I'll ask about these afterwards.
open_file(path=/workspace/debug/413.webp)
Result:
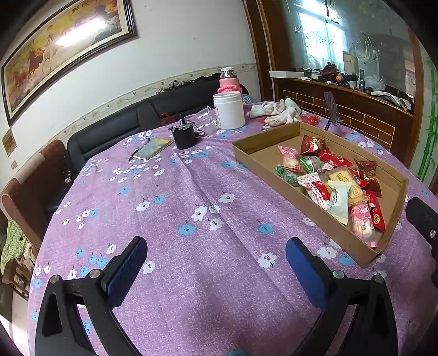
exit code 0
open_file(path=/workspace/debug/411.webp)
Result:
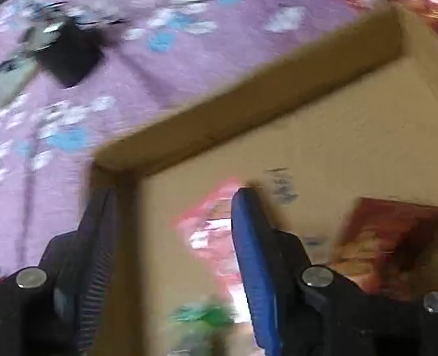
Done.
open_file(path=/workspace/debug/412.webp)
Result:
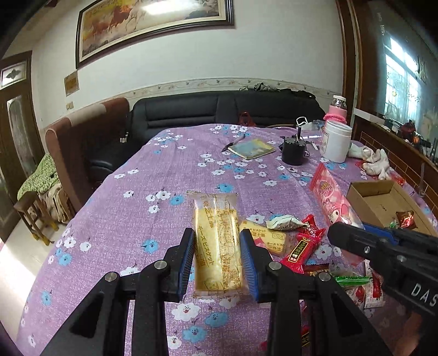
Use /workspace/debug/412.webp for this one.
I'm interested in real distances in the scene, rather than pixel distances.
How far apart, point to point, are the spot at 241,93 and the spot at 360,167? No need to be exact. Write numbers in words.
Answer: one thousand two hundred twenty-seven millimetres
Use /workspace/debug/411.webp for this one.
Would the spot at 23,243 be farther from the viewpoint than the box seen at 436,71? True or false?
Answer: true
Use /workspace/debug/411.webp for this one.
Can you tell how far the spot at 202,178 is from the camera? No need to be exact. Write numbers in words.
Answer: two hundred forty-one millimetres
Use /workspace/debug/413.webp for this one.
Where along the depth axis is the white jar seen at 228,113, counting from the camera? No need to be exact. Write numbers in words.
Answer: four hundred forty-two millimetres
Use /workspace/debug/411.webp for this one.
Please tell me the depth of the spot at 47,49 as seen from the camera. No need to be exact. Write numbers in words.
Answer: three hundred twenty-six millimetres
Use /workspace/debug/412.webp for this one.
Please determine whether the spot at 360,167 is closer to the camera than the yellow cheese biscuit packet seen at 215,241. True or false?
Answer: false
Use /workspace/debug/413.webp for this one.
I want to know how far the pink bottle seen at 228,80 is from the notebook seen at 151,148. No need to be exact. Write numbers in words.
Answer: three hundred thirty-eight millimetres
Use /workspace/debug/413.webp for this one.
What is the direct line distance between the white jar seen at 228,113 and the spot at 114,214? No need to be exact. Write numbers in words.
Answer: three hundred eighty-five millimetres
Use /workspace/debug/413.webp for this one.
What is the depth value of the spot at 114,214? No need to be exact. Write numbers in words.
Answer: two hundred seventy-five millimetres
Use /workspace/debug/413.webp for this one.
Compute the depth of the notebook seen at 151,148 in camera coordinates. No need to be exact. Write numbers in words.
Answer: four hundred sixty-five millimetres
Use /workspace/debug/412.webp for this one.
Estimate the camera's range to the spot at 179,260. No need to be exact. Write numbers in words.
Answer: eighty-three millimetres
